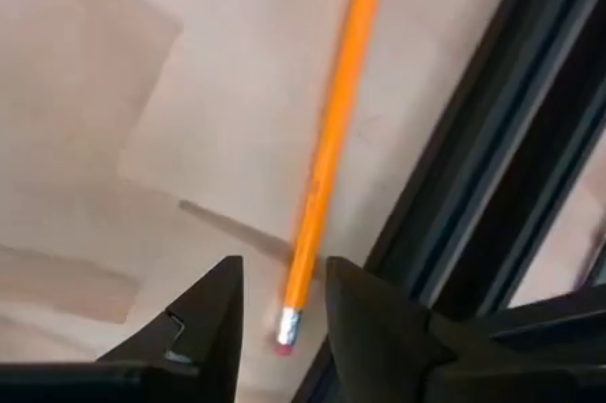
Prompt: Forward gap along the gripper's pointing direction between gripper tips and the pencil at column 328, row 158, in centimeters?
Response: Close to 5.3 centimeters.

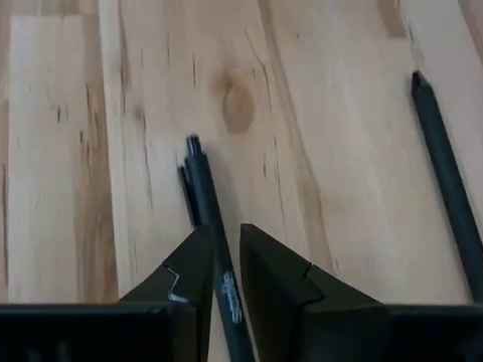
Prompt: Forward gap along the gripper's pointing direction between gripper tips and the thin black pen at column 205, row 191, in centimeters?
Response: Close to 4.1 centimeters.

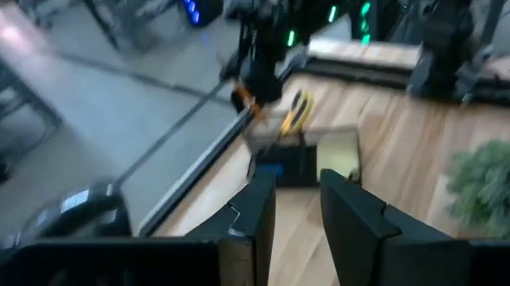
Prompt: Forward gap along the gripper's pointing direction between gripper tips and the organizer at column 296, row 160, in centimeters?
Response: Close to 38.2 centimeters.

